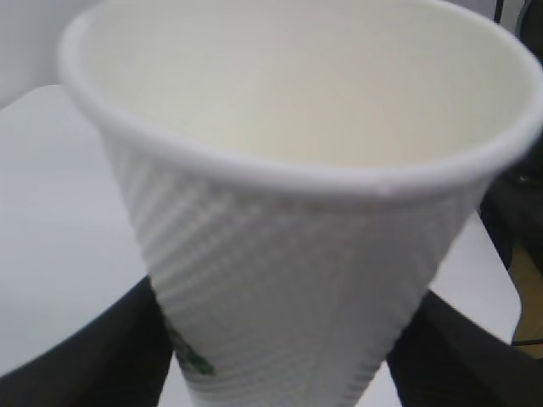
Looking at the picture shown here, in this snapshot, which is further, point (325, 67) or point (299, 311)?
point (325, 67)

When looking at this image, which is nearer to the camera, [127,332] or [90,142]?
[127,332]

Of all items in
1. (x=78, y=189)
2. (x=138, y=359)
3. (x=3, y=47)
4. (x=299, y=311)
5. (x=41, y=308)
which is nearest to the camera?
(x=299, y=311)

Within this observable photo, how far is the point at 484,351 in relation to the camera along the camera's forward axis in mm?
77

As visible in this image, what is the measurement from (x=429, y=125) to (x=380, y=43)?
2.3 cm

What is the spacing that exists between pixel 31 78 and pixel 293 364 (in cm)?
65.9

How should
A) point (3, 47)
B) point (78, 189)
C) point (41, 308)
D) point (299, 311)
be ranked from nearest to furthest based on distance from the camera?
point (299, 311) → point (41, 308) → point (78, 189) → point (3, 47)

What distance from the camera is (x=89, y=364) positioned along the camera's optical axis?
0.240 ft

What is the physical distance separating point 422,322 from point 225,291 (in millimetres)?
48

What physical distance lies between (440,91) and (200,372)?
8.1cm

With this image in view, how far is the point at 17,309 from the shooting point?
28.9 cm

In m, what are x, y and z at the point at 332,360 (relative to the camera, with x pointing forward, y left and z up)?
(0.080, -0.011, -0.032)

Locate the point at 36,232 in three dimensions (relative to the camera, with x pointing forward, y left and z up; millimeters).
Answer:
(356, 199, -36)

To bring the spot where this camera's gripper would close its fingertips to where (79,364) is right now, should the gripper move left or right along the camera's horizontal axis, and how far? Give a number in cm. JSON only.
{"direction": "left", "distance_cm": 3.6}

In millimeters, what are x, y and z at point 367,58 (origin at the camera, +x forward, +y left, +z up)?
(104, -24, 32)

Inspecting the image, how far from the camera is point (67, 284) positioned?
0.307 metres

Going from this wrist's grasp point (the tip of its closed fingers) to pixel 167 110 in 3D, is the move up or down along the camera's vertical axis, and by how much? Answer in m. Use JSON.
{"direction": "up", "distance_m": 0.051}

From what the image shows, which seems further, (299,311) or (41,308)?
(41,308)

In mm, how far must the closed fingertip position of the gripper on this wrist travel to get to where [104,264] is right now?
242

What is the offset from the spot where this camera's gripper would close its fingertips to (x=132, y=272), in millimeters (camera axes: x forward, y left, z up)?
(195, 107, -31)

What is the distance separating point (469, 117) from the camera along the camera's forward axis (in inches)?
3.34

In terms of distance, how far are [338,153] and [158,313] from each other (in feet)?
0.211

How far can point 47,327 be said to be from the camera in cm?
27.7

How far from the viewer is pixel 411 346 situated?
0.096 metres

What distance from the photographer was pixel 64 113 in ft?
1.831

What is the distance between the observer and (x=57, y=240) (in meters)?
0.348
